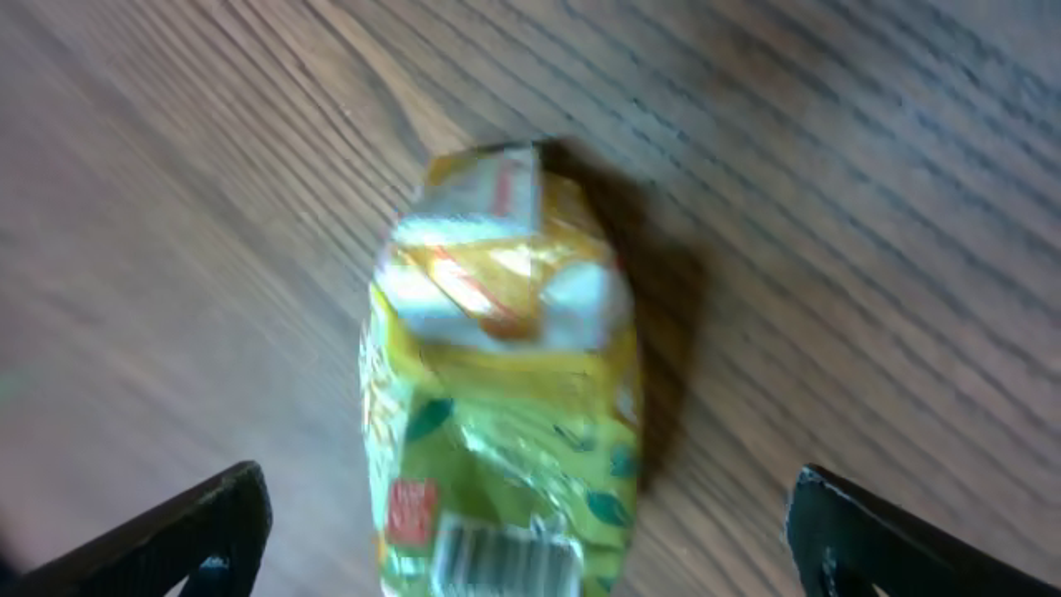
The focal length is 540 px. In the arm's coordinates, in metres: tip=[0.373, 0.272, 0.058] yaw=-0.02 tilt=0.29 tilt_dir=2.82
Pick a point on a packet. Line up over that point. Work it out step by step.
Packet: at (499, 382)
Spot straight below the gripper: (552, 427)
Error right in the picture: about -0.011 m
Error up in the picture: about 0.011 m
Picture right, in the arm's axes = (cos(yaw), sin(yaw)) = (cos(-0.02), sin(-0.02)) = (1.000, -0.020)
Picture up, in the arm's axes = (-sin(yaw), cos(yaw)) = (0.020, 1.000)
Move = error right * picture right + error up * picture up = -0.011 * (1.000, -0.020) + 0.011 * (0.020, 1.000) = (-0.011, 0.011) m
Goal = tip + move = (0.373, 0.272) + (-0.011, 0.011) = (0.362, 0.283) m
Distance to move = sqrt((-0.011)^2 + 0.011^2) = 0.016 m
Lined up before moving (within 0.02 m)? 0.016 < 0.02, so yes
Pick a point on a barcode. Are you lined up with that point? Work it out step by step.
Barcode: at (499, 558)
Spot straight below the gripper: (552, 427)
Error right in the picture: about -0.009 m
Error up in the picture: about -0.029 m
Picture right, in the arm's axes = (cos(yaw), sin(yaw)) = (cos(-0.02), sin(-0.02)) = (1.000, -0.020)
Picture up, in the arm's axes = (-sin(yaw), cos(yaw)) = (0.020, 1.000)
Move = error right * picture right + error up * picture up = -0.009 * (1.000, -0.020) + (-0.029) * (0.020, 1.000) = (-0.010, -0.029) m
Goal = tip + move = (0.373, 0.272) + (-0.010, -0.029) = (0.363, 0.243) m
Distance to move = sqrt((-0.010)^2 + (-0.029)^2) = 0.031 m
Lined up (within 0.02 m)? 0.031 >= 0.02, so no
